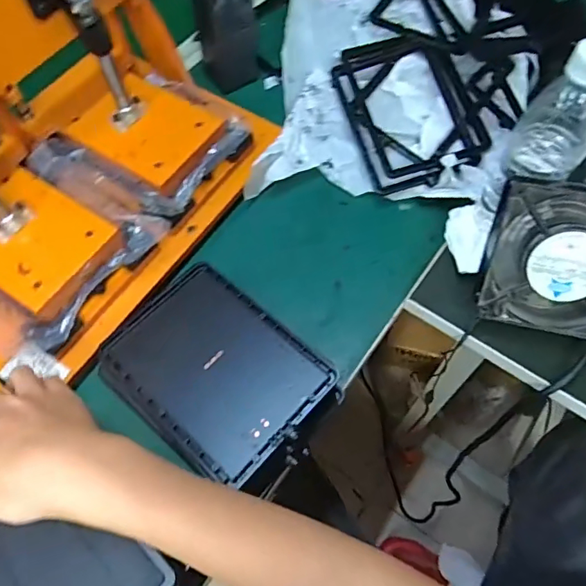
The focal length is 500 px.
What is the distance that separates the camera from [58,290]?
17.31 inches

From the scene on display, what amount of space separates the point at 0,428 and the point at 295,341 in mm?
209

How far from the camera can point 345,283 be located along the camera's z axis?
1.658 ft

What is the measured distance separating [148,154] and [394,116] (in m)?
0.281

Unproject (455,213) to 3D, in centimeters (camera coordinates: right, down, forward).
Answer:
(16.5, -8.1, 50.6)

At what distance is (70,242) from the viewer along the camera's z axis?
457 mm

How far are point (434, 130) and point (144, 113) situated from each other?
12.32 inches

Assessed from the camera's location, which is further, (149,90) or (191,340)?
(149,90)

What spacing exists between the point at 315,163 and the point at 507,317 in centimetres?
26.2

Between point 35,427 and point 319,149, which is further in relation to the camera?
point 319,149

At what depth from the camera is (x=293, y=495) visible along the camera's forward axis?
24.33 inches

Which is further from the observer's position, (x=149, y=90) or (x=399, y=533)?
(x=399, y=533)

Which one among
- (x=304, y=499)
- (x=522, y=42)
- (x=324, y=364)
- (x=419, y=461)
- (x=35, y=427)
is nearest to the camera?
(x=35, y=427)

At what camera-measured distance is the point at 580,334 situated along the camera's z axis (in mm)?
427

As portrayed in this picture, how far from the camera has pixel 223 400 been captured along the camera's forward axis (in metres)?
0.383

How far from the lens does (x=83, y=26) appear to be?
16.74 inches

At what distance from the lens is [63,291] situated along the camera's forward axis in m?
0.444

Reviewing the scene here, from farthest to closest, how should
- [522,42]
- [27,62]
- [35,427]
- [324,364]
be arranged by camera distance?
[522,42], [27,62], [324,364], [35,427]

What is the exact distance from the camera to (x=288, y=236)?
53.9 cm

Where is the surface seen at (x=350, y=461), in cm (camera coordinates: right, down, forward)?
(12.8, 37.4, 111.1)

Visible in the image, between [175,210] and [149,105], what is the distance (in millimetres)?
121

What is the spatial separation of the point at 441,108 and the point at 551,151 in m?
0.154

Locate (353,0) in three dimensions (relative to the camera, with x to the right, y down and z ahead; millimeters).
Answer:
(78, -374, 638)
